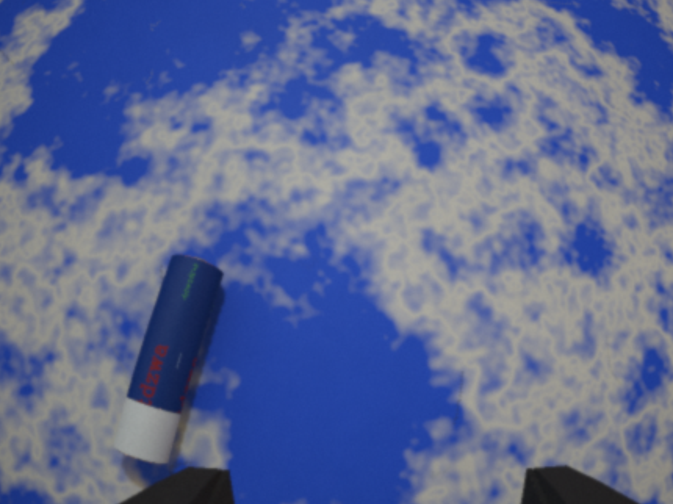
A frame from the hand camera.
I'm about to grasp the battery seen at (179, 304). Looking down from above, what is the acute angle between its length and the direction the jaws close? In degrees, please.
75°
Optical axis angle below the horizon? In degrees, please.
72°
